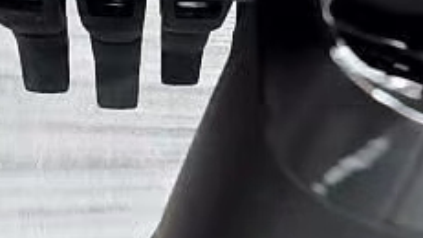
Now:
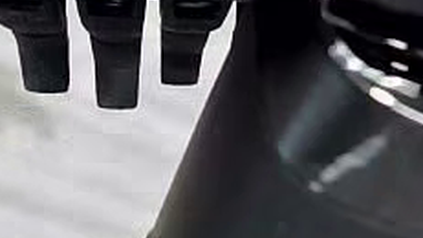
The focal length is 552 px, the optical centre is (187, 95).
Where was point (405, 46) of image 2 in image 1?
on the gripper
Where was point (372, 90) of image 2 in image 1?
on the gripper
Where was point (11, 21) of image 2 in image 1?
on the gripper
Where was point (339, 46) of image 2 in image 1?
on the gripper
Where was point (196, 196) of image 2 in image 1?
on the gripper
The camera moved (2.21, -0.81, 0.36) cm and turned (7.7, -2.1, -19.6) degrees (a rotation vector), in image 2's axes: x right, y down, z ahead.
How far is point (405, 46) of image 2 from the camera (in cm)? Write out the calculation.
Match in image 1: it moves with the camera, so can't triangulate
Depth ≈ 6.1 cm
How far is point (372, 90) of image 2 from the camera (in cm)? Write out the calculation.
Match in image 1: it moves with the camera, so can't triangulate
Depth ≈ 5.7 cm
